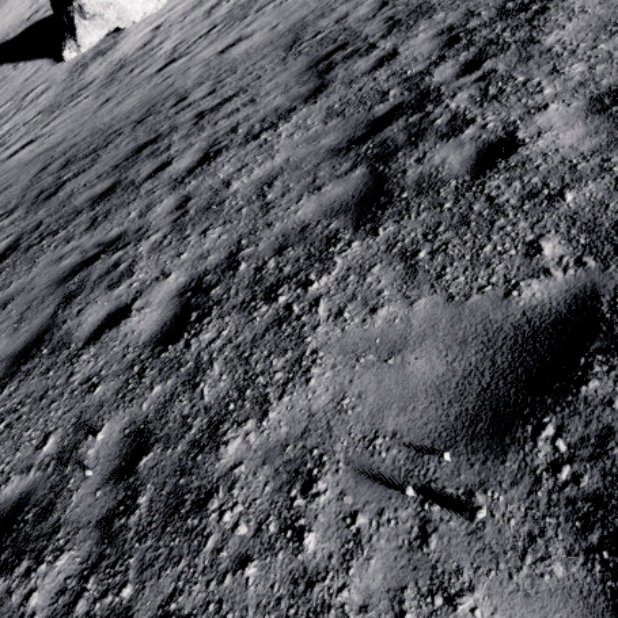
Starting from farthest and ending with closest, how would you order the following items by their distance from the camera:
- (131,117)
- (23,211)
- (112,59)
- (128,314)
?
(112,59) → (131,117) → (23,211) → (128,314)

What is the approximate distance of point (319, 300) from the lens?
138 inches

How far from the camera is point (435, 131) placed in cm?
484

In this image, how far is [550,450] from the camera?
6.51ft

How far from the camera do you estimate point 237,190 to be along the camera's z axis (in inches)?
231

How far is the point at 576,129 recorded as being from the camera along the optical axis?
3.80 metres

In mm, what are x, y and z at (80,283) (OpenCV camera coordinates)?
(-2945, -307, 5706)

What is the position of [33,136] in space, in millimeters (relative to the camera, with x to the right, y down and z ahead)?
(-9473, -5835, 15734)

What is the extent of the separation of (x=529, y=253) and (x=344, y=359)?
1433 mm

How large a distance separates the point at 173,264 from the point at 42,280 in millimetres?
2581

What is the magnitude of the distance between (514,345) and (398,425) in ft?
2.66

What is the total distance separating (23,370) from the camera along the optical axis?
4645mm

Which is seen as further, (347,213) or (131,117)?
(131,117)

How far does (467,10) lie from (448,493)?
26.4 ft

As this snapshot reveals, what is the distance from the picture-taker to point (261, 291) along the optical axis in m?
3.95

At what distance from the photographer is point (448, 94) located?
17.7 ft

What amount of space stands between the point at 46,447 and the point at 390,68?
22.0 feet

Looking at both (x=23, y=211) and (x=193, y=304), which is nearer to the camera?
(x=193, y=304)

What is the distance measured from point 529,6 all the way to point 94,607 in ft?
27.6

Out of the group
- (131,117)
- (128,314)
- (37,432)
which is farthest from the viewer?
(131,117)

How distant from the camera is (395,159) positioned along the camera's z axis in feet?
15.5

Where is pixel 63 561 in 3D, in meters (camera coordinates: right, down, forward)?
(-1.56, 1.61, 2.62)

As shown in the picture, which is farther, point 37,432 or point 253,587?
point 37,432
